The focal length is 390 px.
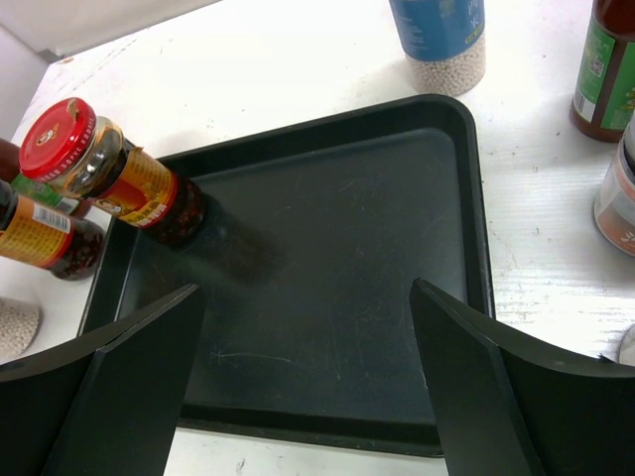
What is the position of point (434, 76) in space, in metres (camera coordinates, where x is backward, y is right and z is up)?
(-0.291, 0.086, 0.124)

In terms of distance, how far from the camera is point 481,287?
8.82 inches

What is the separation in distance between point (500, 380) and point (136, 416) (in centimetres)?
8.4

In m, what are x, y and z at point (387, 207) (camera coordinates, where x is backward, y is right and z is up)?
(-0.291, 0.051, 0.025)

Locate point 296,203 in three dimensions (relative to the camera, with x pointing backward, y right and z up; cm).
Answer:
(-32.8, -1.9, 3.2)

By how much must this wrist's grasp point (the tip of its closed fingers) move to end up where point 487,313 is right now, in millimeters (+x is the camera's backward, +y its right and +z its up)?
(-65, 98, -21)

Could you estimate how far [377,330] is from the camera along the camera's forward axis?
259 mm

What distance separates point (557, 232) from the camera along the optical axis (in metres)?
0.238

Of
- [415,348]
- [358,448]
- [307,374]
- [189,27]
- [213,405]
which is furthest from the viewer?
[189,27]

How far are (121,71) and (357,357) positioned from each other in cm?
53.1

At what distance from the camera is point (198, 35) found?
1.647 feet

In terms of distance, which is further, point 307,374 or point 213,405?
point 213,405

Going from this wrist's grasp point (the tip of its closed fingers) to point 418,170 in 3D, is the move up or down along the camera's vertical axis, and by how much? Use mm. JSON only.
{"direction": "up", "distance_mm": 73}

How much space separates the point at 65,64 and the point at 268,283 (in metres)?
0.604

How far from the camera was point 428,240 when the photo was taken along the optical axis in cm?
26.9

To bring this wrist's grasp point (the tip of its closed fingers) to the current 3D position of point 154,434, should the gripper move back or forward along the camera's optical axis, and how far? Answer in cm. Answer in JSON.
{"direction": "back", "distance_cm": 4.5}

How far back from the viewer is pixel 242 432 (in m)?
0.250

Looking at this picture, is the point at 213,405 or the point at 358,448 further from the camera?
the point at 213,405

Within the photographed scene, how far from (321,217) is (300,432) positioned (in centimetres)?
15.6

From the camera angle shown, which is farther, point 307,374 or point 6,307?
point 6,307

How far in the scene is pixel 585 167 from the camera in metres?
0.246

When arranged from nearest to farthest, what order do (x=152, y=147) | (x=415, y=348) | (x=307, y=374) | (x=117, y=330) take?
(x=117, y=330)
(x=415, y=348)
(x=307, y=374)
(x=152, y=147)

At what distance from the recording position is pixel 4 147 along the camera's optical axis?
1.240ft

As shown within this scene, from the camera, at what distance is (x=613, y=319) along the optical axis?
0.210 m

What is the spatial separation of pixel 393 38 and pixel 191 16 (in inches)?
12.63

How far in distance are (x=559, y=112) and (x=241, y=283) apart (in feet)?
0.871

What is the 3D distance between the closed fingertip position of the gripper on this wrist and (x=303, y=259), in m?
0.155
